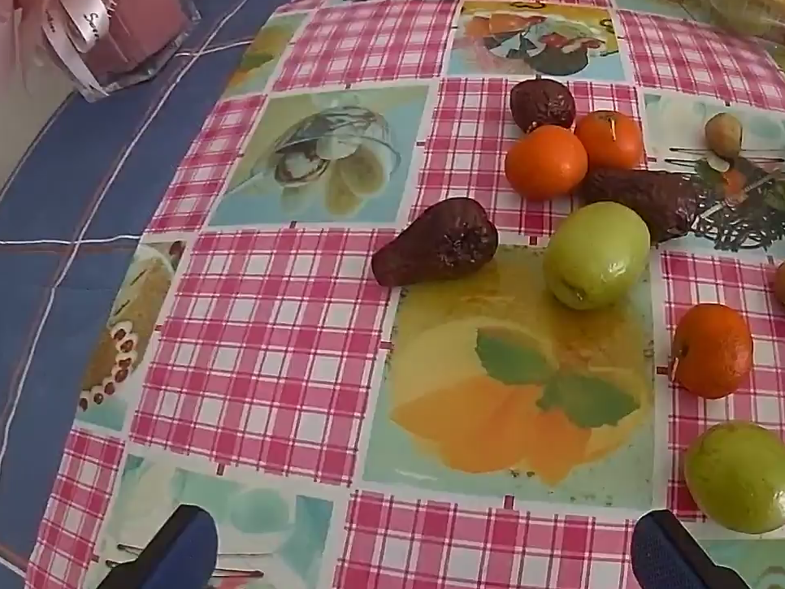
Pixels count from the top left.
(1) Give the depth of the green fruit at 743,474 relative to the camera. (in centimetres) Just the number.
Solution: 13.8
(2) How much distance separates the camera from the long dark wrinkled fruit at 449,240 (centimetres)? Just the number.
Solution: 19.7
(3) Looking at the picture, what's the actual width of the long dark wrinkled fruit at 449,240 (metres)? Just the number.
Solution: 0.029
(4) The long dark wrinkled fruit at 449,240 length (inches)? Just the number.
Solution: 2.2
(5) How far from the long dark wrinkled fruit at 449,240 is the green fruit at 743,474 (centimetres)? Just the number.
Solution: 14.2
